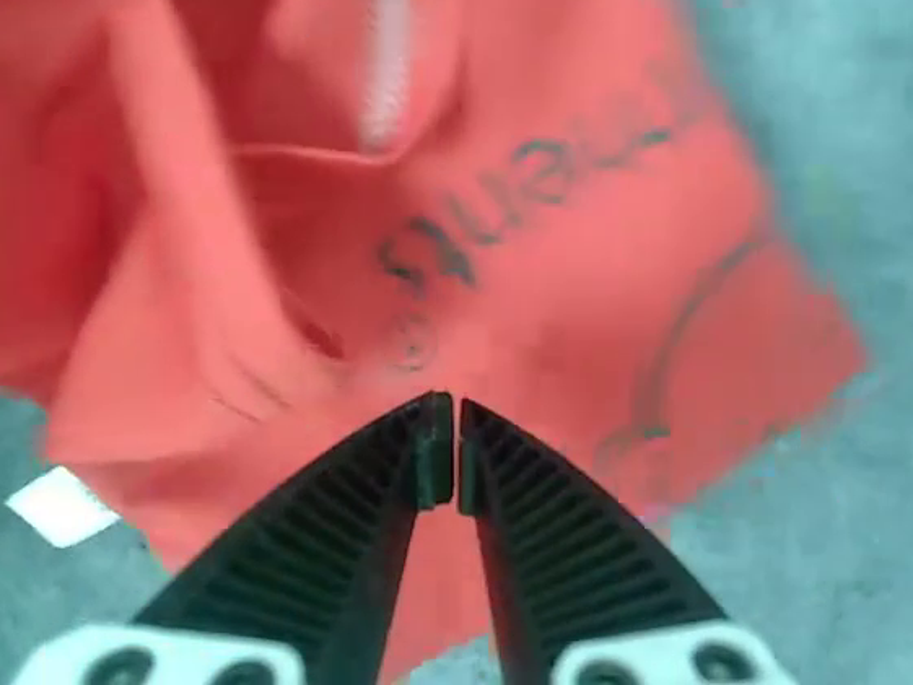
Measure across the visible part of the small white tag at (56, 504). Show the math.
Physical size ~ 2.0 cm
Edges: (31, 482), (91, 536)
Size in pixels = sqrt((91 - 31)**2 + (536 - 482)**2) = 81 px
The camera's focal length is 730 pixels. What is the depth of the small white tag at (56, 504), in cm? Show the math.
Depth = focal length * physical size / size in pixels = 730 * 2.0 / 81 = 18.0 cm
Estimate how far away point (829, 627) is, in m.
0.202
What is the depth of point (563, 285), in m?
0.168
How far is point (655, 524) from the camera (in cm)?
18.9
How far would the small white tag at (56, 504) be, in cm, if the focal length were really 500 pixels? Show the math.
Depth = focal length * physical size / size in pixels = 500 * 2.0 / 81 = 12.3 cm
